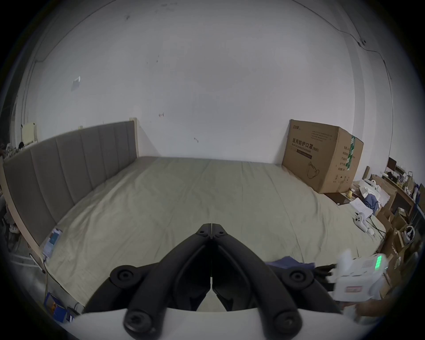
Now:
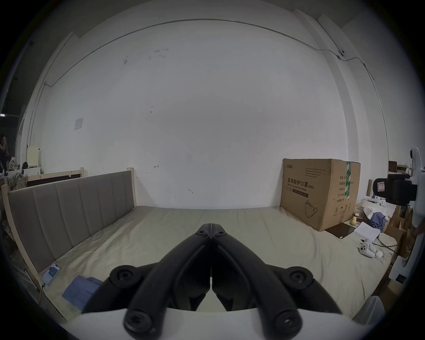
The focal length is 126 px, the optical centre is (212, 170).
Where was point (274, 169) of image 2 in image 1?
[281, 127]
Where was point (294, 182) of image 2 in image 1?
[299, 143]
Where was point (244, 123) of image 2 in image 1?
[255, 77]
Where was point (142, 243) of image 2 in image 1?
[149, 189]
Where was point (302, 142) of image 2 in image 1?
[310, 108]
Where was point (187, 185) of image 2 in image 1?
[193, 134]
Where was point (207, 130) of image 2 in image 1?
[217, 79]
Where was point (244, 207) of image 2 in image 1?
[247, 161]
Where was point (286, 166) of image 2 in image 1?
[293, 126]
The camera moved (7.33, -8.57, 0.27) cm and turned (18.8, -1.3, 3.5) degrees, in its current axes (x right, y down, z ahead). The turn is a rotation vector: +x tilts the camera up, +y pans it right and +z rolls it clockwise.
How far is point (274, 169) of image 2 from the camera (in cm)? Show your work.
Match in image 1: (281, 127)
Lens distortion: too large to triangulate
Depth ≈ 117.6 cm
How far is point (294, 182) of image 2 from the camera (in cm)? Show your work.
Match in image 1: (299, 143)
Lens distortion: too large to triangulate
Depth ≈ 97.3 cm
